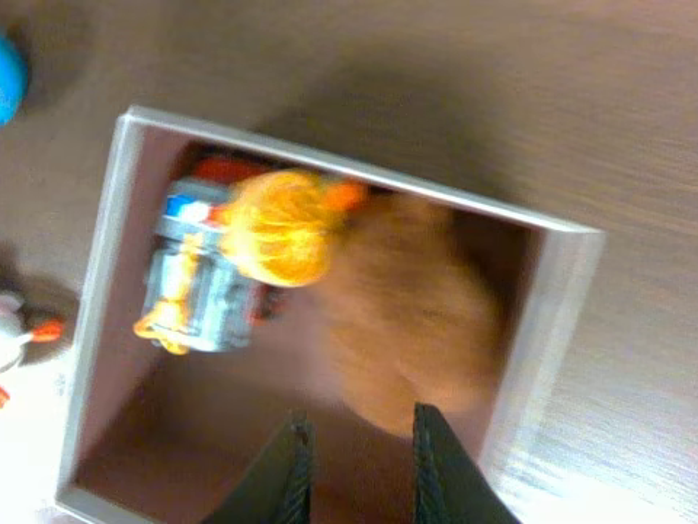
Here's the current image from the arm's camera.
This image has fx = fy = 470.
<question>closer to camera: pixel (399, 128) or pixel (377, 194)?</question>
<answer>pixel (377, 194)</answer>
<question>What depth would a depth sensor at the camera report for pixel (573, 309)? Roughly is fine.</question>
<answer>around 26 centimetres</answer>
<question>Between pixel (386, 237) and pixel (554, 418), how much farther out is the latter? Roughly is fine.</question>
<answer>around 5 centimetres</answer>
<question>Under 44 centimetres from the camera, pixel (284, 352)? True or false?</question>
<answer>true</answer>
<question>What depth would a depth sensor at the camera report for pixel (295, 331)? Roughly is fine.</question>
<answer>around 29 centimetres</answer>
